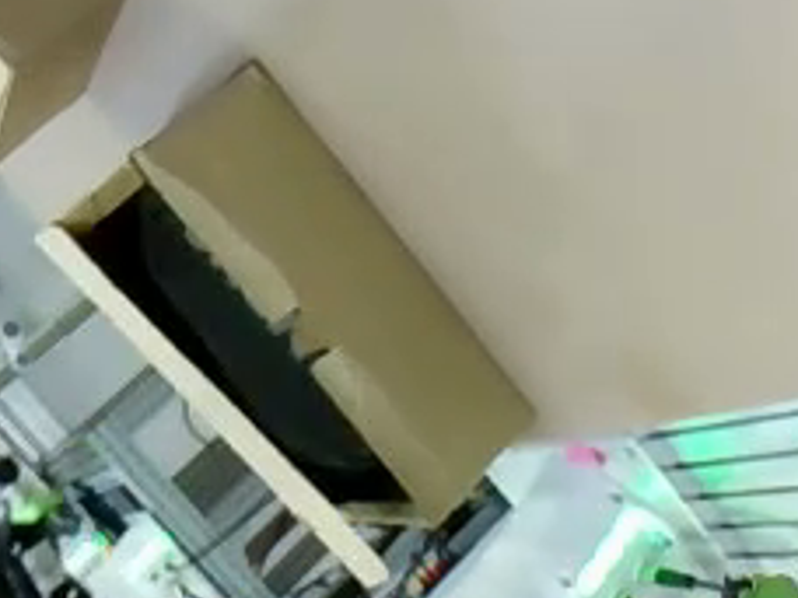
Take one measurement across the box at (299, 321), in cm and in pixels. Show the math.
Real span ≈ 25.3 cm
Edges: (143, 147), (461, 501)
Span in pixels = √((461 − 143)² + (501 − 147)²) = 476 px
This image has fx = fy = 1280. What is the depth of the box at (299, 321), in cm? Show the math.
Distance from the camera = focal length × real span ÷ span in pixels = 1280 × 25.3 ÷ 476 = 68.0 cm
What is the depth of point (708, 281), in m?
0.489
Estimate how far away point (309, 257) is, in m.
0.662
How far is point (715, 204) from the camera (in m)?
0.454
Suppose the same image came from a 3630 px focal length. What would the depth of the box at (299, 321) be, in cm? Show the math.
Distance from the camera = focal length × real span ÷ span in pixels = 3630 × 25.3 ÷ 476 = 192.9 cm
